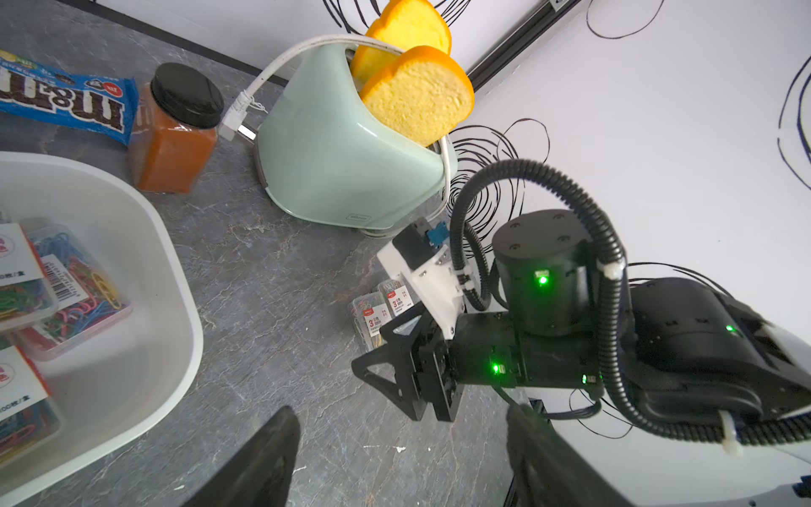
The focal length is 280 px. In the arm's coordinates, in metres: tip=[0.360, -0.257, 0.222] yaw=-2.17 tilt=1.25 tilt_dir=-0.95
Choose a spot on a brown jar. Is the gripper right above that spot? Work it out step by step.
Brown jar: at (175, 131)
Where the gripper would land: (198, 451)
Gap right in the image: about -0.108 m
Gap up in the image: about 0.178 m
Image right, in the arm's axes = (cos(yaw), sin(yaw)) = (cos(-2.17), sin(-2.17)) = (-0.564, -0.826)
Image up, in the arm's axes = (-sin(yaw), cos(yaw)) = (0.826, -0.564)
Move = gap right * image right + gap up * image up = -0.108 * (-0.564, -0.826) + 0.178 * (0.826, -0.564) = (0.208, -0.011) m
Target = tip + move = (0.360, -0.257) + (0.208, -0.011) = (0.568, -0.268) m
Length of the move = sqrt(0.208^2 + (-0.011)^2) = 0.208 m
Lined up (within 0.02 m)? 0.208 >= 0.02, so no
